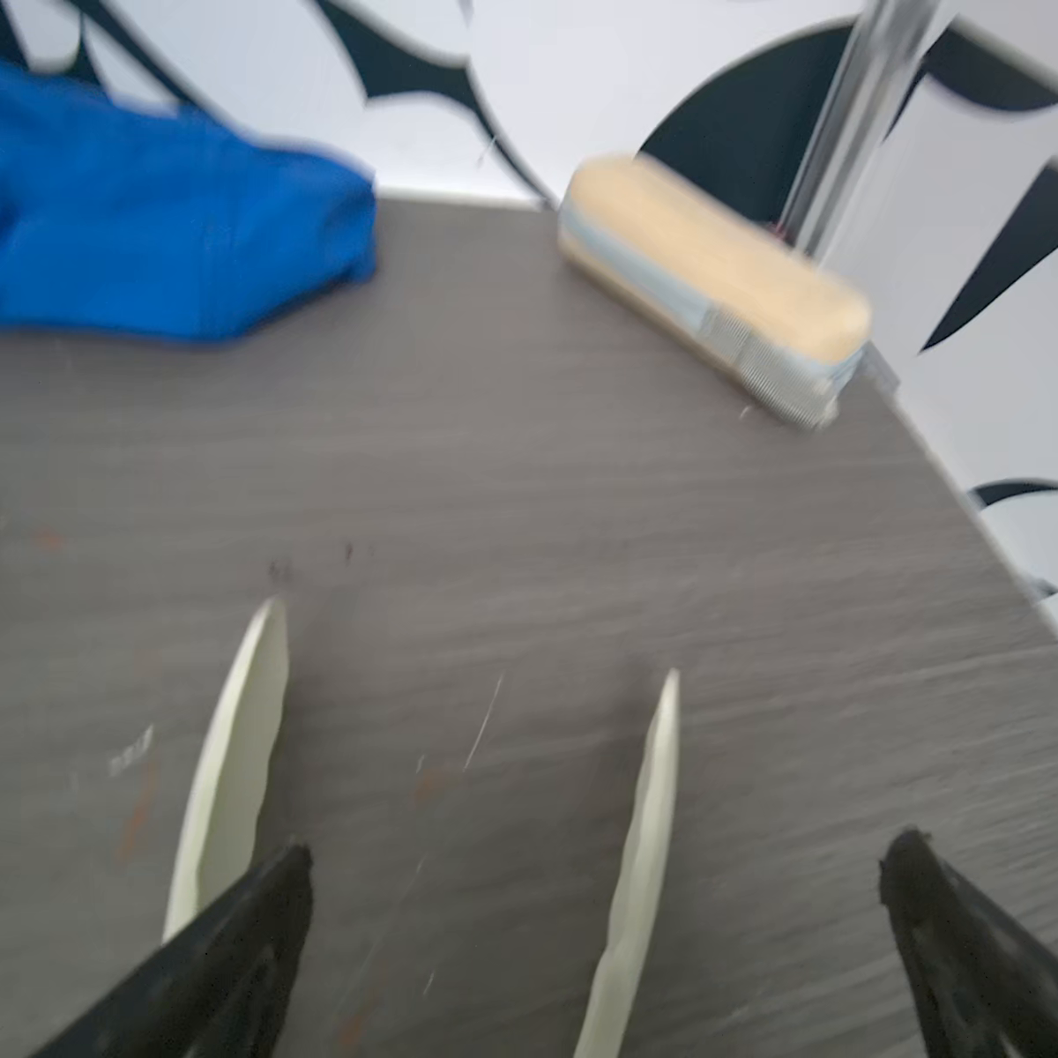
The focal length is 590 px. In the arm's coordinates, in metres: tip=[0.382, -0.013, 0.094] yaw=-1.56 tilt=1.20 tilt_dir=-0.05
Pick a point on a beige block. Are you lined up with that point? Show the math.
Beige block: at (719, 285)
Spot straight below the gripper: (556, 955)
Gap right in the picture ~ 0.064 m
Gap up in the picture ~ 0.250 m
Picture right, in the arm's axes = (cos(yaw), sin(yaw)) = (cos(-1.56), sin(-1.56)) = (0.011, -1.000)
Picture up, in the arm's axes = (-sin(yaw), cos(yaw)) = (1.000, 0.011)
Move = gap right * picture right + gap up * picture up = 0.064 * (0.011, -1.000) + 0.250 * (1.000, 0.011) = (0.251, -0.061) m
New position = tip + move = (0.382, -0.013) + (0.251, -0.061) = (0.633, -0.074) m
Length of the move = sqrt(0.251**2 + (-0.061)**2) = 0.258 m
Lined up (within 0.02 m)? 0.258 >= 0.02, so no
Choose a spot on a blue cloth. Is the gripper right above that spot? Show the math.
Blue cloth: at (61, 210)
Spot straight below the gripper: (556, 955)
Gap right in the picture ~ -0.197 m
Gap up in the picture ~ 0.205 m
Picture right, in the arm's axes = (cos(yaw), sin(yaw)) = (cos(-1.56), sin(-1.56)) = (0.011, -1.000)
Picture up, in the arm's axes = (-sin(yaw), cos(yaw)) = (1.000, 0.011)
Move = gap right * picture right + gap up * picture up = -0.197 * (0.011, -1.000) + 0.205 * (1.000, 0.011) = (0.203, 0.199) m
New position = tip + move = (0.382, -0.013) + (0.203, 0.199) = (0.585, 0.186) m
Length of the move = sqrt(0.203**2 + 0.199**2) = 0.284 m
Lined up (within 0.02 m)? 0.284 >= 0.02, so no
